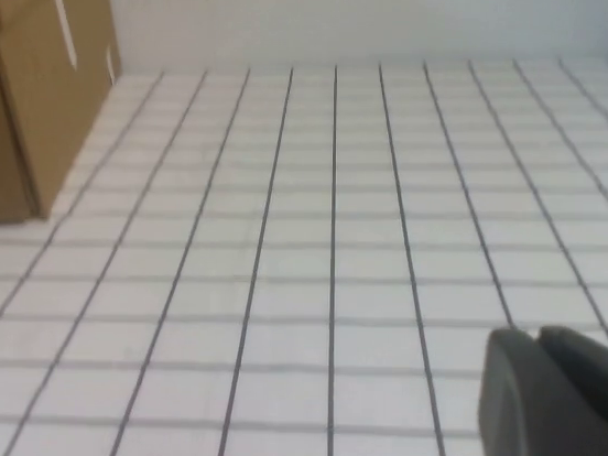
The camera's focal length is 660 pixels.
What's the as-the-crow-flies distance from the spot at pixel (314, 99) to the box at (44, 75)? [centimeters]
~26.3 centimeters

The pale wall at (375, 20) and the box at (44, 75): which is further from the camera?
The pale wall

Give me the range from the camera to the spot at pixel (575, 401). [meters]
~0.084 meters

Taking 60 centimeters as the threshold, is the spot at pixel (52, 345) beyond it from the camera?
No

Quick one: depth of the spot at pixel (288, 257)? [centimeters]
~41.6 centimeters

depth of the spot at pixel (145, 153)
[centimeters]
~55.2 centimeters

